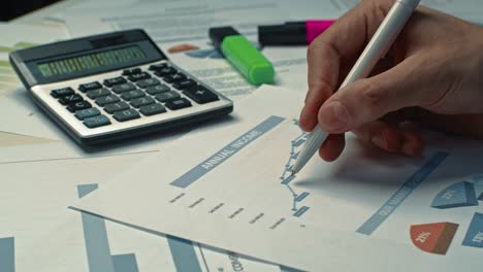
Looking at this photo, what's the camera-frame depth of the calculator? About 0.733 m
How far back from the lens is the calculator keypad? About 0.721 m
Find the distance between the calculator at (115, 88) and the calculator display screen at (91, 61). About 0.045 m
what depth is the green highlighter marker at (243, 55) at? About 0.803 m
